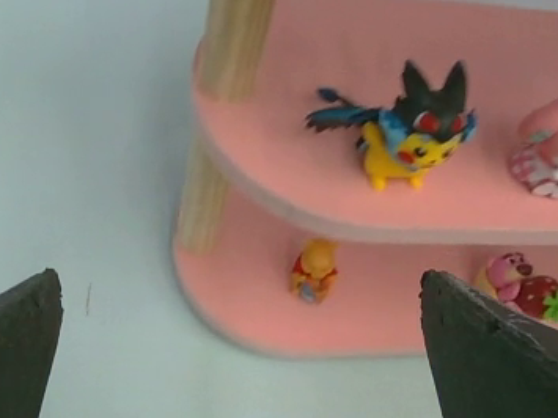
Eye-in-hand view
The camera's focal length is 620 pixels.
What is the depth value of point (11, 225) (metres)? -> 0.459 metres.
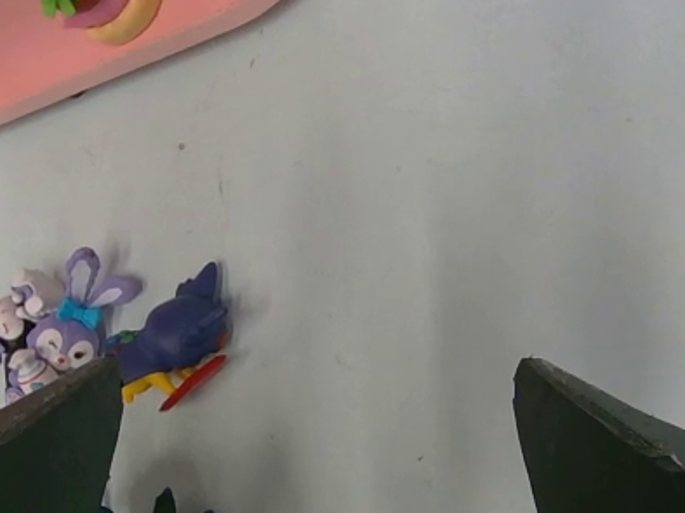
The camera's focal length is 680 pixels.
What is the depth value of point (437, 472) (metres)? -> 0.272 metres.
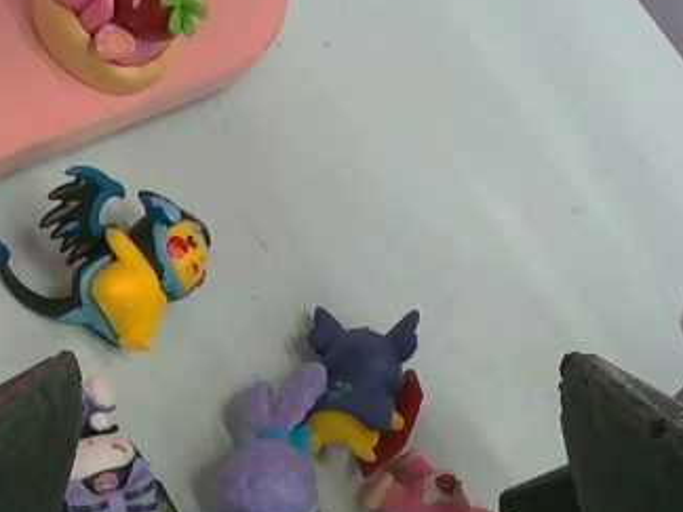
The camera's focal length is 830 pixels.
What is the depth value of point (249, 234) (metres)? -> 0.379 metres.
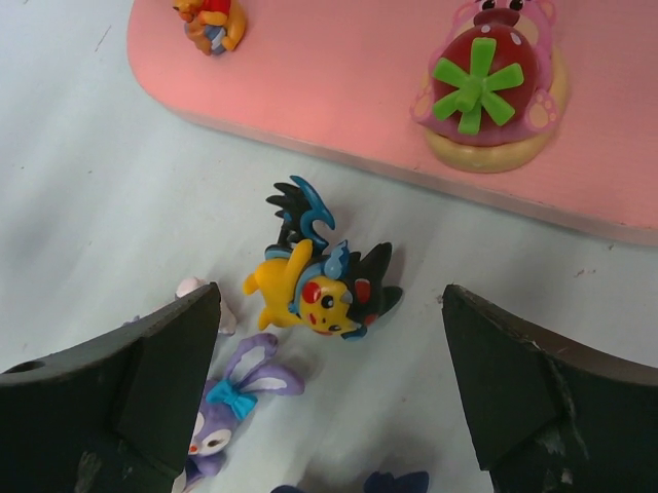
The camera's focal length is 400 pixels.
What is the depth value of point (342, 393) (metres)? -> 0.181 metres.
